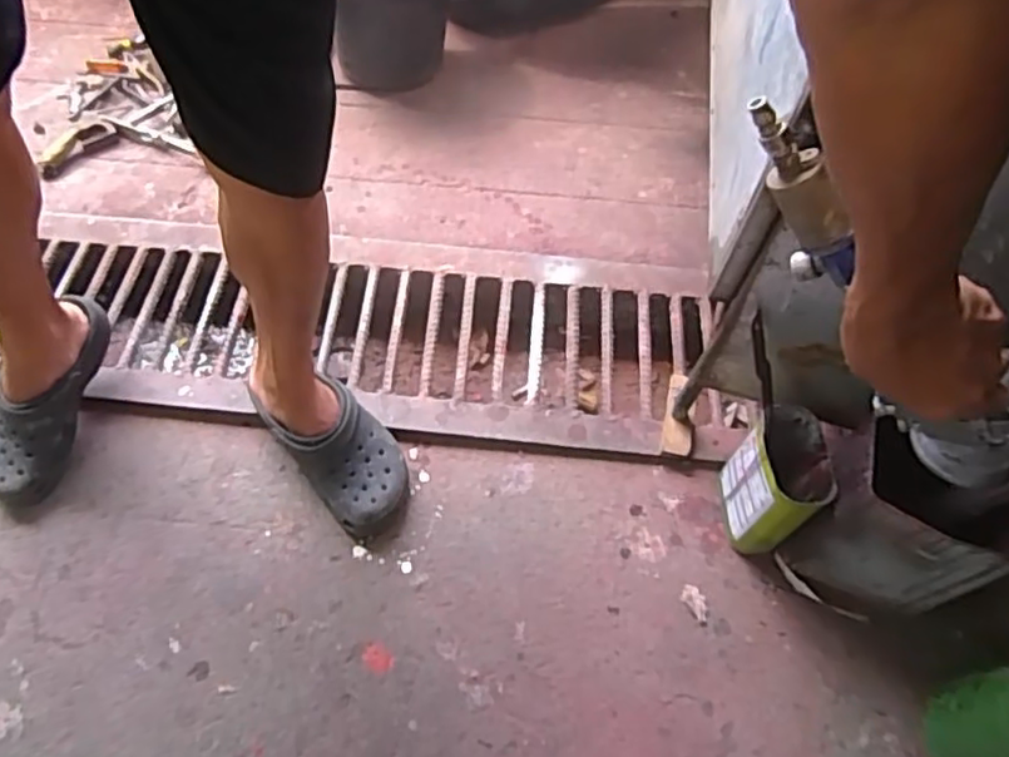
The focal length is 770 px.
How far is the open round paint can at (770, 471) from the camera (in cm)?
87.2
